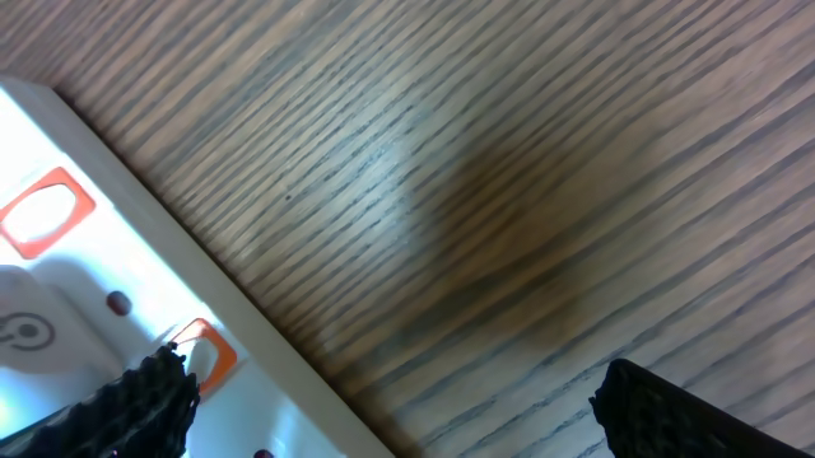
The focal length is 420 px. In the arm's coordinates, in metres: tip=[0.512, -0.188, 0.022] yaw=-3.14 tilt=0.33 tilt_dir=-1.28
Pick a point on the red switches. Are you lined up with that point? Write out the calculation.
Red switches: at (46, 209)
Going straight down, the gripper lands at: (413, 334)
Error right in the picture ≈ -0.095 m
Error up in the picture ≈ 0.038 m
Picture right, in the arm's axes = (cos(yaw), sin(yaw)) = (cos(-3.14), sin(-3.14)) = (-1.000, -0.002)
Picture up, in the arm's axes = (-sin(yaw), cos(yaw)) = (0.002, -1.000)
Move = error right * picture right + error up * picture up = -0.095 * (-1.000, -0.002) + 0.038 * (0.002, -1.000) = (0.095, -0.038) m
Target = tip + move = (0.512, -0.188) + (0.095, -0.038) = (0.607, -0.226) m
Length of the move = sqrt(0.095^2 + (-0.038)^2) = 0.102 m
Lined up (within 0.02 m)? 0.102 >= 0.02, so no
